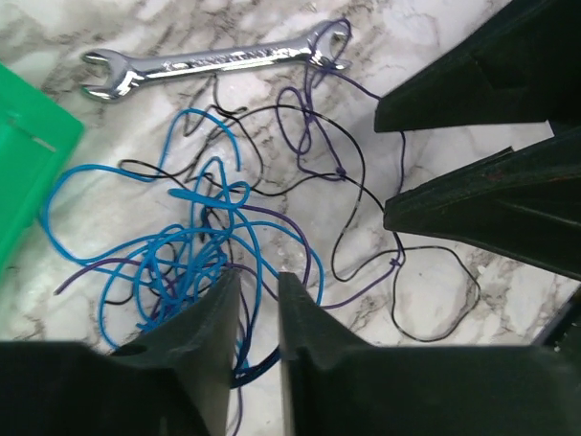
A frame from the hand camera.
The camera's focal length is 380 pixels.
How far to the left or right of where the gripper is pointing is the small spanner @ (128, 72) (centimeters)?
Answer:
6.7 cm left
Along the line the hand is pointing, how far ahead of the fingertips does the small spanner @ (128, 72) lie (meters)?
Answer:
0.097 m
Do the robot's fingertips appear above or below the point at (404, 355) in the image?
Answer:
above
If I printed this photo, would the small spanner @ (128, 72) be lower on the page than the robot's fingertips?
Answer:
no
